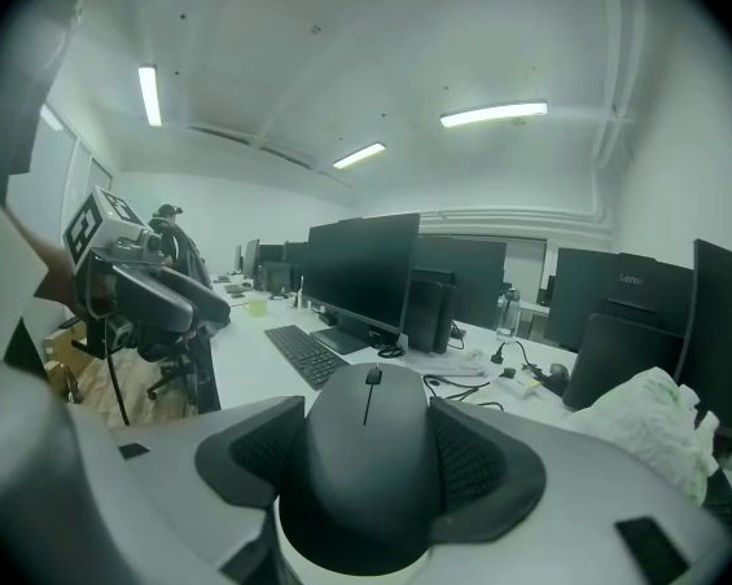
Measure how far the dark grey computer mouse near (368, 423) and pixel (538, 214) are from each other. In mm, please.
3424 mm.
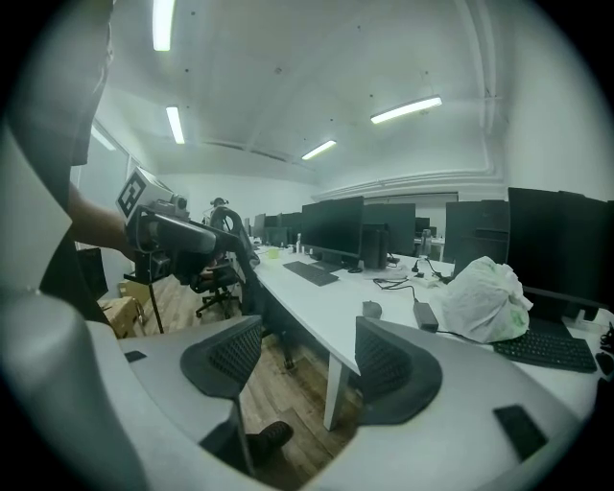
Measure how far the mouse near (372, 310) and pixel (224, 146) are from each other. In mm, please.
5182 mm.
